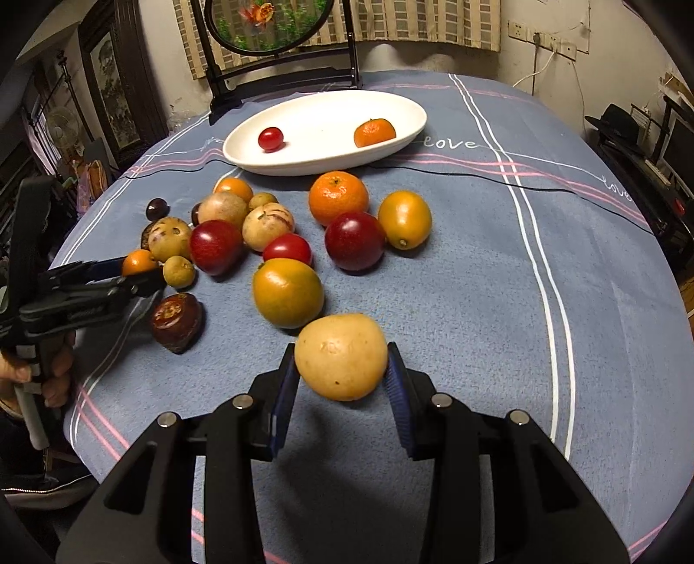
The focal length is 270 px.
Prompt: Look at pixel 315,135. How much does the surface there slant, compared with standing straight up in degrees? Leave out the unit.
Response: 88

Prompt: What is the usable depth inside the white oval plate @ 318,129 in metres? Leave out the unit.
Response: 0.028

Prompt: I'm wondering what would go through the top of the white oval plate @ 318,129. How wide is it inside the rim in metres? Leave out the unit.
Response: 0.243

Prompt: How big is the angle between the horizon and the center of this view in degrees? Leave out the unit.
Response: 52

